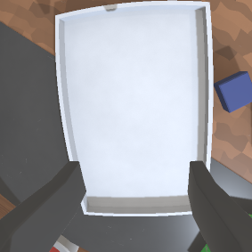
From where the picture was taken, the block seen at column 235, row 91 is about 7 inches away.
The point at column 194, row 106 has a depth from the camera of 8 inches.
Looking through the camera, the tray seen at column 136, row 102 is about 8 inches away.
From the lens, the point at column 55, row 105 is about 9 inches away.
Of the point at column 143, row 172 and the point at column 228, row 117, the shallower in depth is the point at column 228, row 117.
